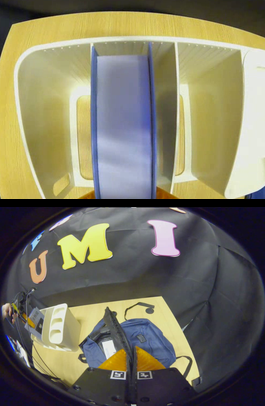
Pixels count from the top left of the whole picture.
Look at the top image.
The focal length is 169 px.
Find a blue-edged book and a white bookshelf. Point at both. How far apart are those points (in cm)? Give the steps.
Blue-edged book: at (124, 154), depth ≈ 10.6 cm
White bookshelf: at (43, 100), depth ≈ 19.8 cm
Gap in the image plane ≈ 11.8 cm
Depth gap = 19.8 - 10.6 = 9.2 cm
Distance = √(gap in the image plane² + depth gap²) = √(11.8² + 9.2²) = 15.0 cm
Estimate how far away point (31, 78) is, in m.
0.161
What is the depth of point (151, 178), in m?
0.104
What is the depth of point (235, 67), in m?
0.162
